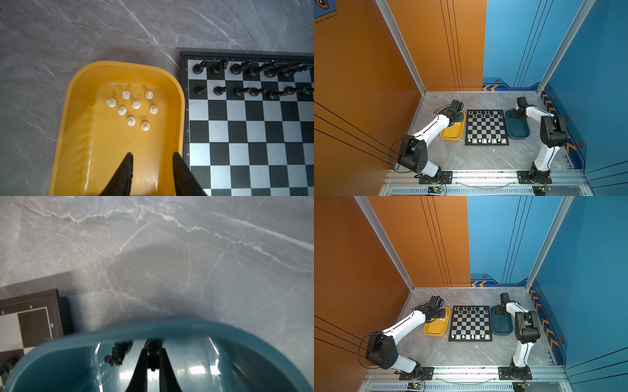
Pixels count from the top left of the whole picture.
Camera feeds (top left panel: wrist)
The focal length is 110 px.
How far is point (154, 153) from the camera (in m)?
0.205
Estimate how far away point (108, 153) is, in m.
0.201
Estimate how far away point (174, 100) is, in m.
0.178
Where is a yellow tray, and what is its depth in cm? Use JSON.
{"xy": [81, 102], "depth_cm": 17.3}
